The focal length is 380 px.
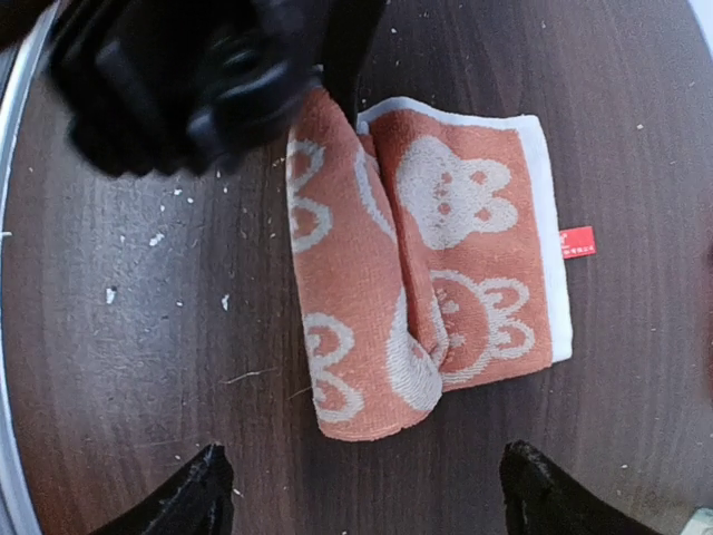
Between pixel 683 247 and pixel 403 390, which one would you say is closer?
pixel 403 390

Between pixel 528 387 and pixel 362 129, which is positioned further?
pixel 528 387

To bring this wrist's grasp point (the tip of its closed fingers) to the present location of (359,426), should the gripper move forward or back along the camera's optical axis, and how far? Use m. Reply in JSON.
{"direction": "forward", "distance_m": 0.025}

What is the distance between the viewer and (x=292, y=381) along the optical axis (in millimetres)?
158

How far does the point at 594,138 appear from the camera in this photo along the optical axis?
0.22 meters

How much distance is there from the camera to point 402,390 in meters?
0.12

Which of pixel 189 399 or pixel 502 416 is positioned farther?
pixel 502 416

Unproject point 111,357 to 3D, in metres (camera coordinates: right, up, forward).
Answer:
(-0.110, -0.040, 0.138)

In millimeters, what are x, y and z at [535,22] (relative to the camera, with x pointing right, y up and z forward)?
(124, 174, 213)

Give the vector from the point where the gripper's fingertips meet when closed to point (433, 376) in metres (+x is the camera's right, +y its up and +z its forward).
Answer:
(0.025, 0.014, 0.041)

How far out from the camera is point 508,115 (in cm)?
19.7

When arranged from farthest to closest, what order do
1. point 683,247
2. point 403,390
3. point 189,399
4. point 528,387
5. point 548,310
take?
point 683,247, point 528,387, point 548,310, point 189,399, point 403,390

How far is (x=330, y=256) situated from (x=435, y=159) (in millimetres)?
73

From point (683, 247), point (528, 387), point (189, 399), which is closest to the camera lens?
point (189, 399)

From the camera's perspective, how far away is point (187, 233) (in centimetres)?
15.0

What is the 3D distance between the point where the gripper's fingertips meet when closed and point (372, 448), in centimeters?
8.0

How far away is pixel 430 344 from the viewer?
0.14 metres

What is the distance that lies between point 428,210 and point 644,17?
386 mm

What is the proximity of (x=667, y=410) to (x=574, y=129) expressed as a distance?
242 mm

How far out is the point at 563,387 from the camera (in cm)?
19.6

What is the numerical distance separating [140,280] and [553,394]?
224mm

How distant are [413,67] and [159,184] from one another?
141mm

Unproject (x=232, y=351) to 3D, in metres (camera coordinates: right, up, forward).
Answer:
(-0.055, -0.037, 0.152)

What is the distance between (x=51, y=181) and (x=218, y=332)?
11.1cm

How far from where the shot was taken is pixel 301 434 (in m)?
0.16

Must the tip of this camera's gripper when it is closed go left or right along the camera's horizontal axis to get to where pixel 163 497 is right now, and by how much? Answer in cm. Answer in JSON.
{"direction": "left", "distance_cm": 4.4}

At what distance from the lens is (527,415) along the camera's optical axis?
18.8cm
